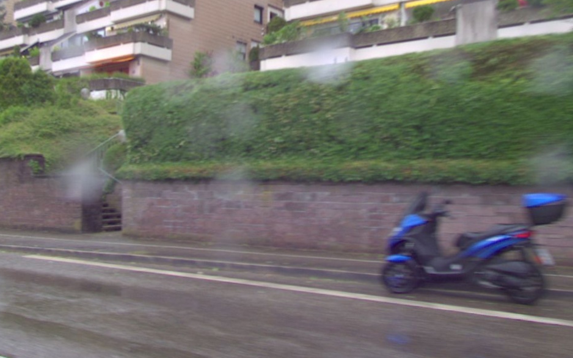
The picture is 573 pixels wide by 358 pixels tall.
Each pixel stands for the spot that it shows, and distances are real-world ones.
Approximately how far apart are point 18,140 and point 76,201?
397 centimetres

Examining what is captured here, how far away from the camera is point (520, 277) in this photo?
7267mm

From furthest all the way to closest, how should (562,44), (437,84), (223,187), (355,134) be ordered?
1. (223,187)
2. (355,134)
3. (437,84)
4. (562,44)

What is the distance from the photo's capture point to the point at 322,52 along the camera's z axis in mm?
25423

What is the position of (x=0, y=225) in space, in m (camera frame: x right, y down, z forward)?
(-8.53, 1.34, 17.52)

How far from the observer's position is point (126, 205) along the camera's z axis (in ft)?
57.6

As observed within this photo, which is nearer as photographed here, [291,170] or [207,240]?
[291,170]

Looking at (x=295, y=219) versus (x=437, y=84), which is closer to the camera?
(x=437, y=84)

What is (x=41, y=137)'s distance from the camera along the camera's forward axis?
61.4ft

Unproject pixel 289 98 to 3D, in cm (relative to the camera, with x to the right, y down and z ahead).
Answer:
(4, -159, 1240)

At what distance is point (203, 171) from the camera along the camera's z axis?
1328 cm

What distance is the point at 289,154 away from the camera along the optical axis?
12.5 metres

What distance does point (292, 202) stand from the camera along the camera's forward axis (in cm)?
1239

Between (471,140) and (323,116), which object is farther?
(323,116)

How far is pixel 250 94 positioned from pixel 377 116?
9.54 feet

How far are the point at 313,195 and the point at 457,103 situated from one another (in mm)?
3206

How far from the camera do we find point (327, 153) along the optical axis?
1211 cm

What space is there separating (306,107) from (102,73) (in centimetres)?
2552

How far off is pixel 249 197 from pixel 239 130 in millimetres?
1416

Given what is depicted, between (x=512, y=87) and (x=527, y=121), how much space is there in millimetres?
593

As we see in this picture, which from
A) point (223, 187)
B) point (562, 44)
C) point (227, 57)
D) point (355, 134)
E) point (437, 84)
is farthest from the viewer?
point (227, 57)

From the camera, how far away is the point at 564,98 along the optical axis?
32.5 ft

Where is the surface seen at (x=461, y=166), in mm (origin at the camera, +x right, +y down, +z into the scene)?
(2955, -210, 10697)
